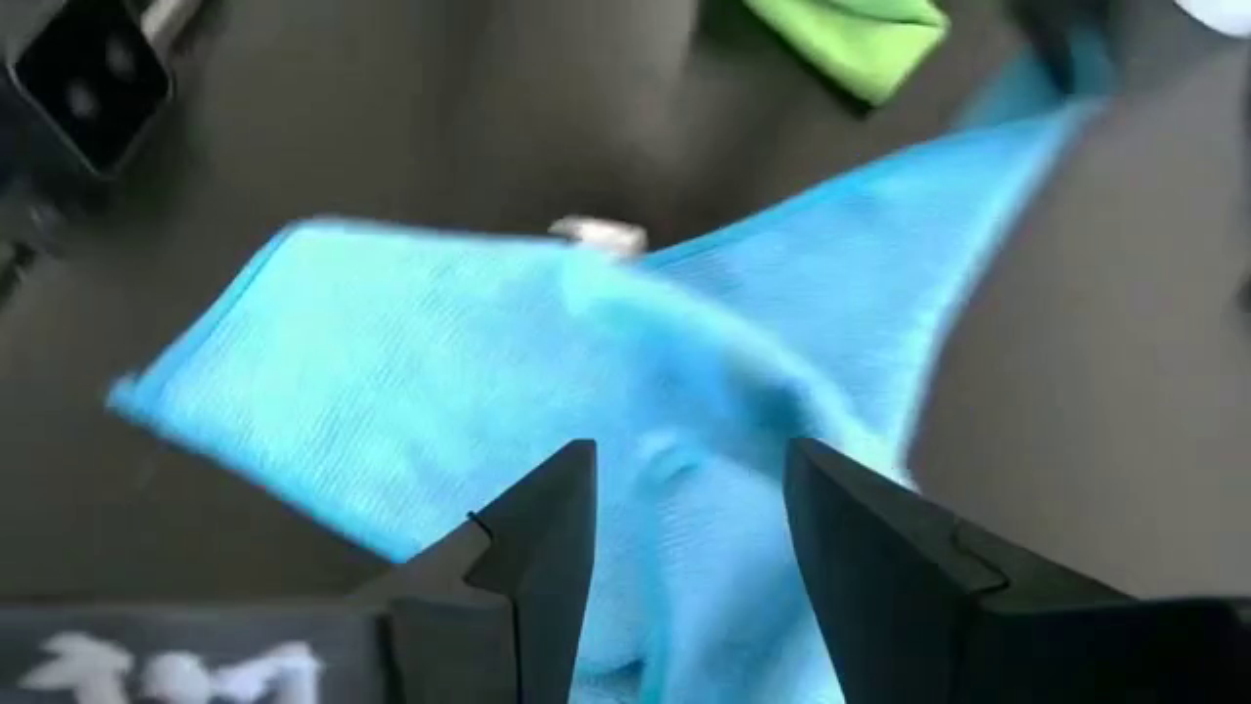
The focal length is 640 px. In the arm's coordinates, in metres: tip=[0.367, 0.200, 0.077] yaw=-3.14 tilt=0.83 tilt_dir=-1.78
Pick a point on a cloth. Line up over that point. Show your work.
Cloth: pixel (866, 40)
Spot straight below the gripper: (600, 541)
Offset right in the picture ≈ 0.116 m
Offset up in the picture ≈ 0.228 m
Picture right, in the arm's axes = (cos(yaw), sin(yaw)) = (cos(-3.14), sin(-3.14)) = (-1.000, -0.002)
Picture up, in the arm's axes = (-sin(yaw), cos(yaw)) = (0.002, -1.000)
Move = offset right · picture right + offset up · picture up = 0.116 · (-1.000, -0.002) + 0.228 · (0.002, -1.000) = (-0.116, -0.228) m
New position = tip + move = (0.367, 0.200) + (-0.116, -0.228) = (0.251, -0.028) m
Length of the move = √((-0.116)² + (-0.228)²) = 0.256 m
Lined up already (within 0.02 m)? 0.256 ≥ 0.02, so no
